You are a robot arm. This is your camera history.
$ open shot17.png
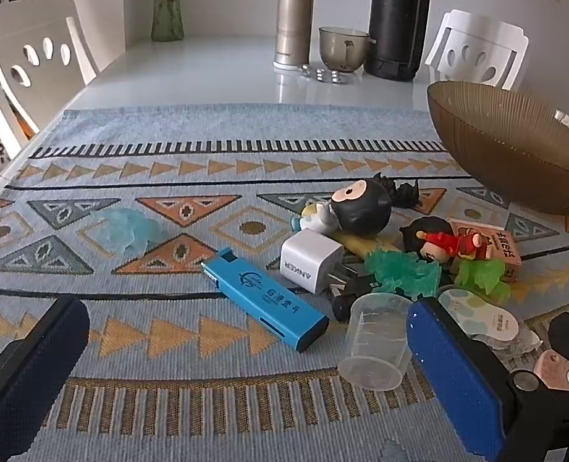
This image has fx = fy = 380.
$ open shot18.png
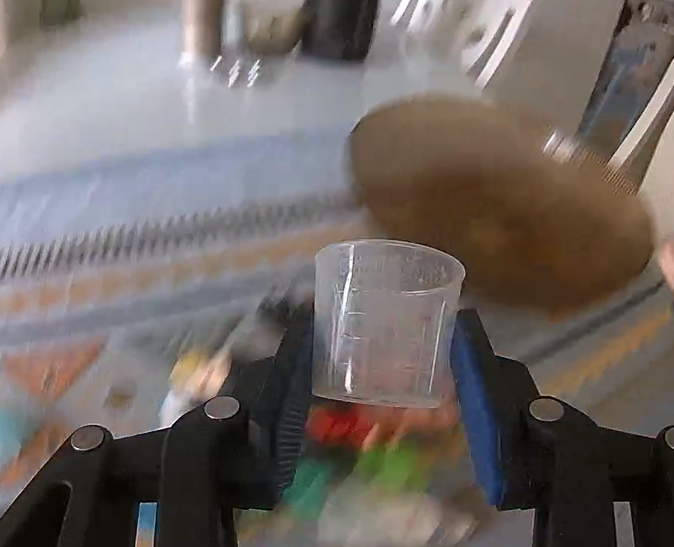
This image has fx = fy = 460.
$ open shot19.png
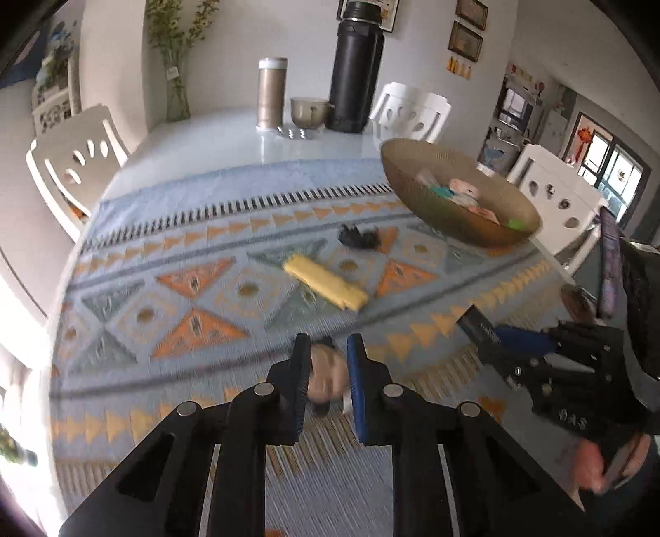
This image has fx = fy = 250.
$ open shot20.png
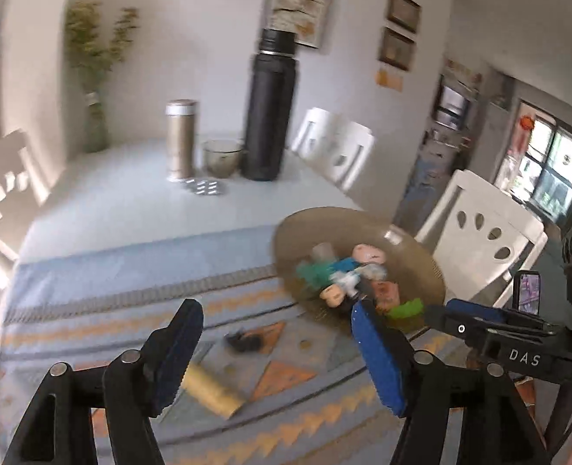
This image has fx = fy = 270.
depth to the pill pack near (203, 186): 0.603 m
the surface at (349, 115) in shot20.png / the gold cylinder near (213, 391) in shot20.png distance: 1.298 m
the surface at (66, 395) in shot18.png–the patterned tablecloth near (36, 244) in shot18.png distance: 0.147 m
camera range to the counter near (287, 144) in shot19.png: 0.476 m
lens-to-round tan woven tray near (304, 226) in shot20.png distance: 0.437 m
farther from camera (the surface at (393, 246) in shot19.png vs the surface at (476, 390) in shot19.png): The surface at (393, 246) in shot19.png
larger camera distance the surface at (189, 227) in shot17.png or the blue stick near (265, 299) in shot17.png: The surface at (189, 227) in shot17.png
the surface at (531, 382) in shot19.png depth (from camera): 0.108 m
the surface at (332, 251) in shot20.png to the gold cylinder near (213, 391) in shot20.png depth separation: 0.194 m
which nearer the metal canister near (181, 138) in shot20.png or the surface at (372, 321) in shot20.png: The surface at (372, 321) in shot20.png
